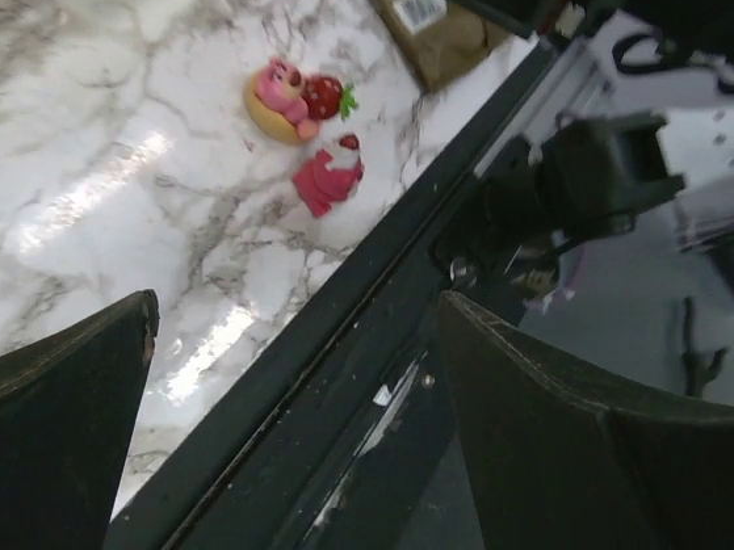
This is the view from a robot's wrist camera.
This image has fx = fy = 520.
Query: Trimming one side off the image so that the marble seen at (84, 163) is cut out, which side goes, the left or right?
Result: left
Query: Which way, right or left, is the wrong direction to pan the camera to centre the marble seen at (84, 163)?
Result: right
